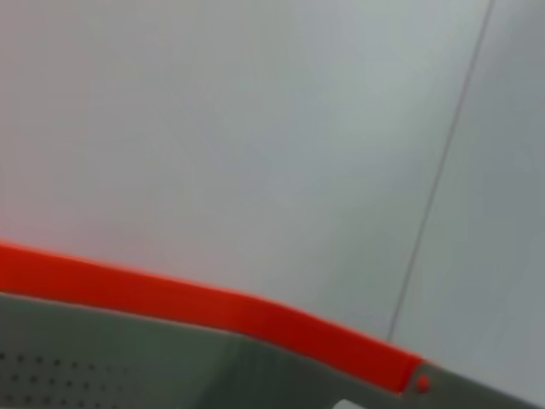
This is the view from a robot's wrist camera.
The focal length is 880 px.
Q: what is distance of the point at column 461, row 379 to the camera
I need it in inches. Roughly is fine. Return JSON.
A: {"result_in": 18}
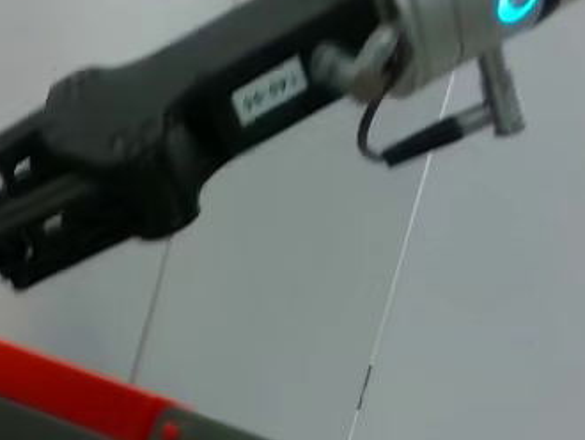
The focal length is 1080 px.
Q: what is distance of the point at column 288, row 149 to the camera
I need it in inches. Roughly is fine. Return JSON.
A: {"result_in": 30}
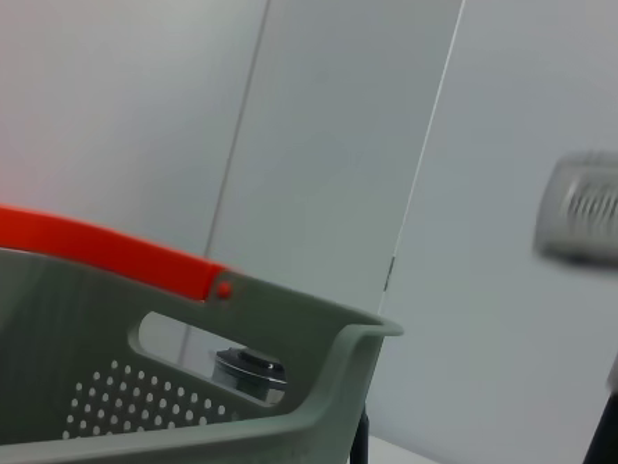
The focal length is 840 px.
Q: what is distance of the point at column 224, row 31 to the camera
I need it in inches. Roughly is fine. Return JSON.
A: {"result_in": 25}
